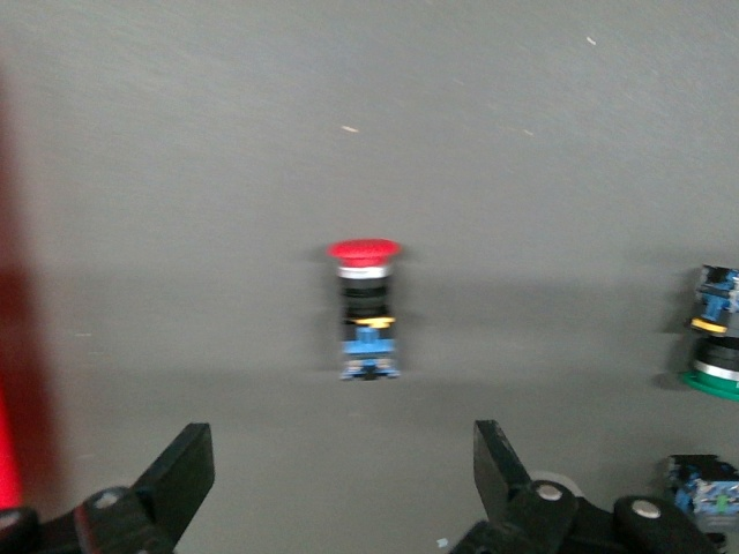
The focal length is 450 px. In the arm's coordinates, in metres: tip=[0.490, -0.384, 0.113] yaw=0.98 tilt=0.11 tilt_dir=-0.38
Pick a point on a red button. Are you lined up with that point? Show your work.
Red button: pixel (360, 253)
Going straight down, the gripper lands at: (351, 359)
Error right in the picture ≈ 0.007 m
Error up in the picture ≈ 0.061 m
Picture right, in the arm's axes = (cos(yaw), sin(yaw)) = (cos(0.98), sin(0.98)) = (0.557, 0.830)
Picture up, in the arm's axes = (-sin(yaw), cos(yaw)) = (-0.830, 0.557)
Move = error right × picture right + error up × picture up = 0.007 × (0.557, 0.830) + 0.061 × (-0.830, 0.557) = (-0.047, 0.040) m
Target = tip + move = (0.490, -0.384) + (-0.047, 0.040) = (0.443, -0.344) m
Distance to move = √((-0.047)² + 0.040²) = 0.062 m
Lined up (within 0.02 m)? 0.062 ≥ 0.02, so no
